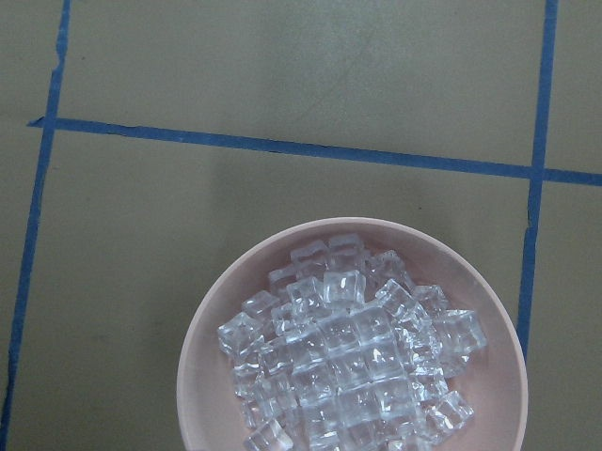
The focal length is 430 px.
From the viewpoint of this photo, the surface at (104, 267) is 0.358 meters away.
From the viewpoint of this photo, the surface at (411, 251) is 0.283 meters away.
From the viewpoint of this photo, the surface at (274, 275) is 0.304 meters away.
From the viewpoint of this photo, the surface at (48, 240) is 0.361 meters away.
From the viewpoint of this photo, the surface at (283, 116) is 0.359 meters away.
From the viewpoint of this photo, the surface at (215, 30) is 0.365 meters away.
